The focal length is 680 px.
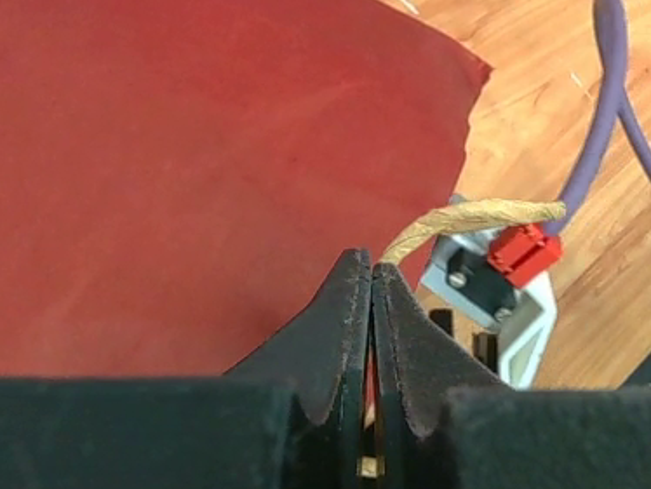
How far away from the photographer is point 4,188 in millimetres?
206

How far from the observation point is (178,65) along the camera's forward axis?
0.224m

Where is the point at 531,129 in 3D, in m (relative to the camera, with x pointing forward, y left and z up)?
(0.469, -0.146, 0.081)

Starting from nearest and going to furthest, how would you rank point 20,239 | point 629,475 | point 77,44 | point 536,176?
point 629,475, point 20,239, point 77,44, point 536,176

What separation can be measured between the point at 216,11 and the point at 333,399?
20.2cm

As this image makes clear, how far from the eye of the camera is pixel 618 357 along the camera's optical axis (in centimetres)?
43.8

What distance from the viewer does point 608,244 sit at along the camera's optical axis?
0.460 metres

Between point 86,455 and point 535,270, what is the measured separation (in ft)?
0.635

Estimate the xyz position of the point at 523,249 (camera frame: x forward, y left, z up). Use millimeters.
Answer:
(210, -62, -2)

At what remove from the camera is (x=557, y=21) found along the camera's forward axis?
50.3cm

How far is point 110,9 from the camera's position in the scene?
0.788 ft

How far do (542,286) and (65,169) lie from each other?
15.4cm

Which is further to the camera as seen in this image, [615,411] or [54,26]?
[54,26]

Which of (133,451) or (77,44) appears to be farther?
(77,44)

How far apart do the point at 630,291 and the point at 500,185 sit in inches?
4.59

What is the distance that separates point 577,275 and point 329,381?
0.400 metres

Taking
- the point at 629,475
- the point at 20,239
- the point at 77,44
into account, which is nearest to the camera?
the point at 629,475

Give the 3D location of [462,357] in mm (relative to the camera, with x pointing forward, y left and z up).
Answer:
(91, -18, -15)

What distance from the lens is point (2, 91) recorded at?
220 mm

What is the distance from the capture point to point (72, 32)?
0.765 ft

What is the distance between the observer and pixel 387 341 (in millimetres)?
97

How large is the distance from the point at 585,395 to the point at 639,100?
0.537 meters
